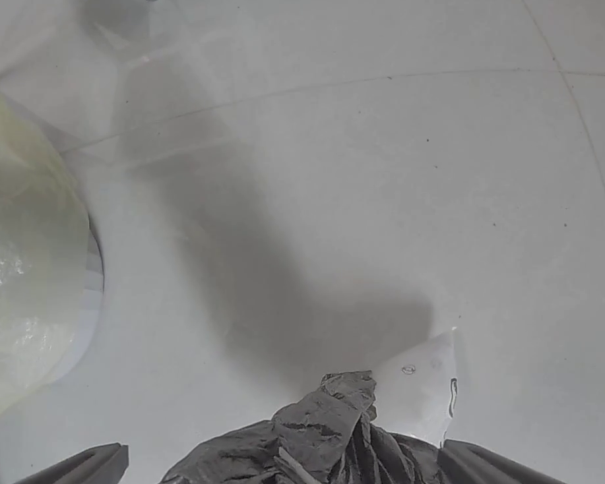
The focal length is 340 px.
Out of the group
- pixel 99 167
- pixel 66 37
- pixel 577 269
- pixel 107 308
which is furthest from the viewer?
pixel 66 37

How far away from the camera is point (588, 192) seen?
24.1 centimetres

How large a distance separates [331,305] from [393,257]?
58 mm

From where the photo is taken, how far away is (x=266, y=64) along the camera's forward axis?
0.30 m

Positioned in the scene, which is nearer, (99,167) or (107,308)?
(107,308)

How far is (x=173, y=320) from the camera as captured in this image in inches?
10.19

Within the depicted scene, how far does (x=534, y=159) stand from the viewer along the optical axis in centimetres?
25.2

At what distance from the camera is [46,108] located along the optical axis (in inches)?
13.29

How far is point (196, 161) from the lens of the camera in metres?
0.29

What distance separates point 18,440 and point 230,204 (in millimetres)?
334

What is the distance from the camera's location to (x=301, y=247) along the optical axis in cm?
25.9

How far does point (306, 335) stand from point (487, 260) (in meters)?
0.15

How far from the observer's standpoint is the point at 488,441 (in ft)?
0.69

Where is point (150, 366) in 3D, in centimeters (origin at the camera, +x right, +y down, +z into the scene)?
(-12.5, 10.1, 25.3)

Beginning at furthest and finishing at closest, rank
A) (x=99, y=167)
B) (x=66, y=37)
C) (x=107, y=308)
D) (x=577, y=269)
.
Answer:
(x=66, y=37) > (x=99, y=167) > (x=107, y=308) > (x=577, y=269)

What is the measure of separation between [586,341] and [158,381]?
0.34 meters

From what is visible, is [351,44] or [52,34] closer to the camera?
[351,44]

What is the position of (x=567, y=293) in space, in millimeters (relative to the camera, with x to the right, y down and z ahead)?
(206, 34, 226)

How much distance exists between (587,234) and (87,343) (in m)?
0.44

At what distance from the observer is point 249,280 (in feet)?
0.85

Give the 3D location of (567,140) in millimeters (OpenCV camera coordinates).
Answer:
(229, -92, 253)

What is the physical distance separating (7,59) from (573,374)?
77.9 cm

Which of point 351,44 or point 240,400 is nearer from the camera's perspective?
point 240,400
